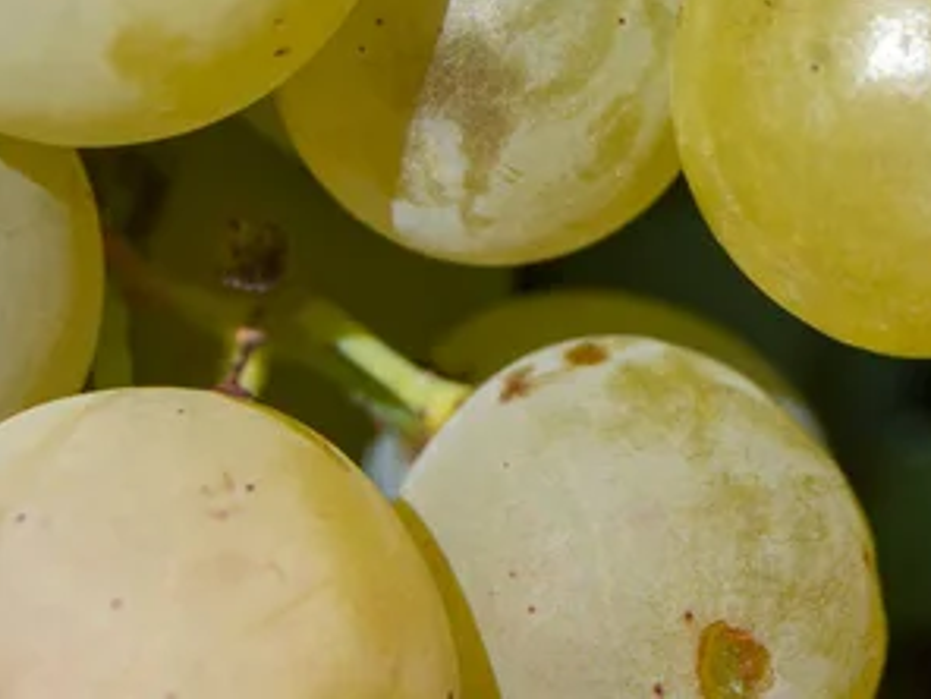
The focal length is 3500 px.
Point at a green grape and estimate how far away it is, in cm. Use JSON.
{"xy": [926, 89], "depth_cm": 10.8}
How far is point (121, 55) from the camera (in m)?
0.111
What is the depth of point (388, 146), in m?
0.120
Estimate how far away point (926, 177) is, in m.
0.109
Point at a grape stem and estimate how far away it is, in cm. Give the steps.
Pixel: (300, 338)
Opposite edges: (108, 256), (460, 404)
Apparent size = √((460 - 108)² + (404 - 256)²) = 382 px
Physical size ≈ 1.4 cm
Depth = focal length × physical size / apparent size = 3500 × 1.4 / 382 = 12.8 cm
